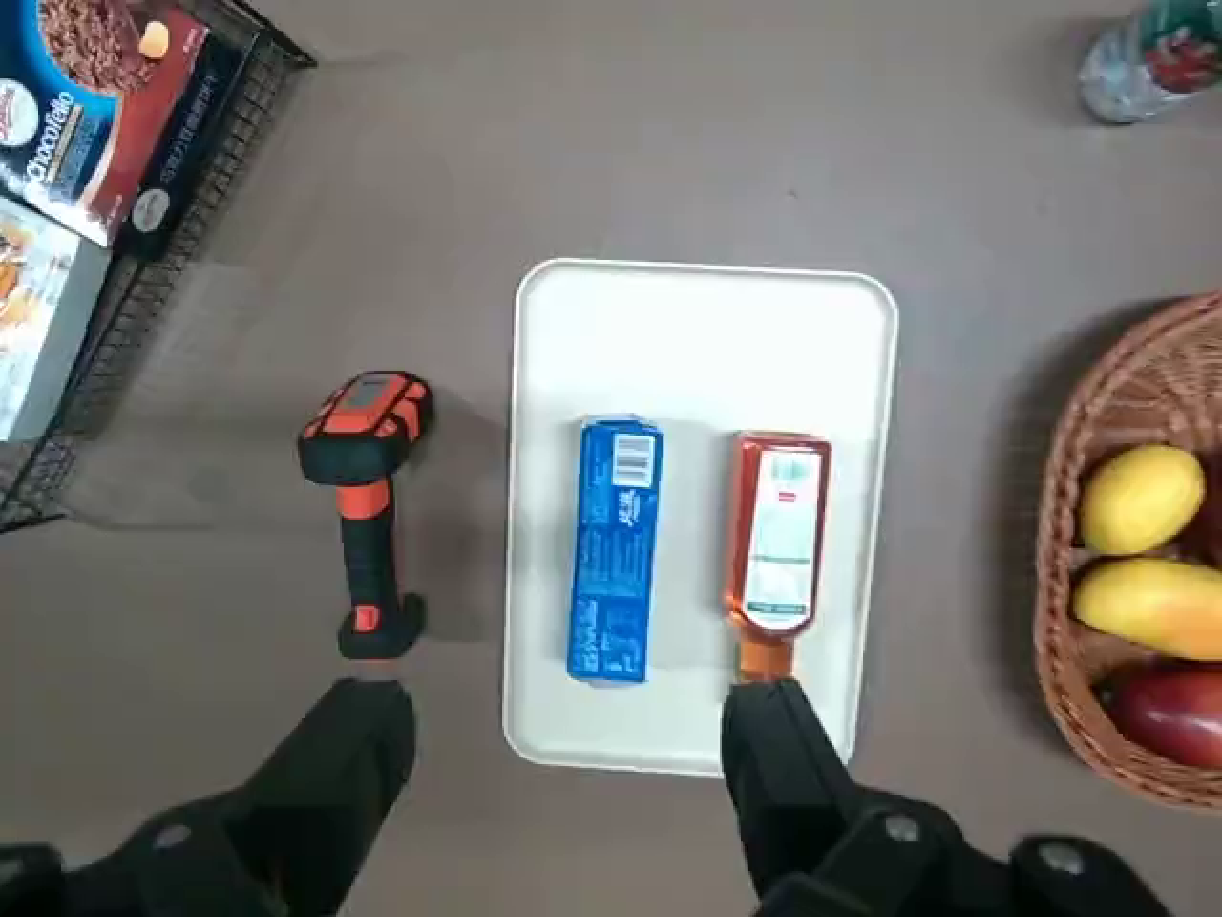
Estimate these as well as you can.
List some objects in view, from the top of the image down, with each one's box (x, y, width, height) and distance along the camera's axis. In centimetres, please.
- clear plastic bottle: [1079, 0, 143, 124], 42.8 cm
- black wire basket: [0, 0, 315, 533], 52.9 cm
- chocolate cereal box: [0, 0, 208, 245], 45.1 cm
- white cardboard box: [0, 197, 111, 242], 48.4 cm
- white tray: [502, 260, 395, 516], 52.2 cm
- brown wicker basket: [1033, 294, 189, 518], 49.0 cm
- orange black power drill: [298, 371, 137, 288], 44.0 cm
- blue box: [567, 416, 96, 266], 47.9 cm
- yellow mango: [1079, 445, 126, 111], 46.1 cm
- yellow mango: [1073, 558, 149, 103], 46.8 cm
- red mango: [1102, 665, 120, 105], 48.6 cm

